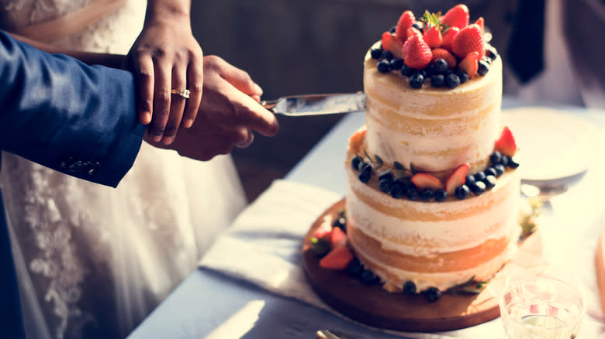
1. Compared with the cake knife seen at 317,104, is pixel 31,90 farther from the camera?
No.
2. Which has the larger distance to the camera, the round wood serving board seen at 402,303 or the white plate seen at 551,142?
The white plate.
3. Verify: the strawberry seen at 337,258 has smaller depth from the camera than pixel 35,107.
No.
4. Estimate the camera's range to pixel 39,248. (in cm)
109.6 centimetres.
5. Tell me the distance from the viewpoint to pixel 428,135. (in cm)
92.8 centimetres.
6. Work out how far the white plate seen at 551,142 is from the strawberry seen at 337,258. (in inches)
14.0 inches.
